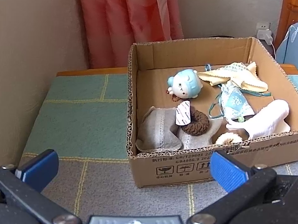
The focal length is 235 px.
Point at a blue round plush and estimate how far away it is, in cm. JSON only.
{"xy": [184, 83], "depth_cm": 35.5}
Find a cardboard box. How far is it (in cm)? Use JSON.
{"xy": [200, 163], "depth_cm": 25.0}
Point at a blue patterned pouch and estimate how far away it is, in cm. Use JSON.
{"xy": [235, 101], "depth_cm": 33.1}
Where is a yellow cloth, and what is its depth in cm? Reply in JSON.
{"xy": [235, 73], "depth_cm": 38.3}
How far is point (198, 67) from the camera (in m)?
0.448
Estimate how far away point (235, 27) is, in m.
1.136
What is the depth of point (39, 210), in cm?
6.4
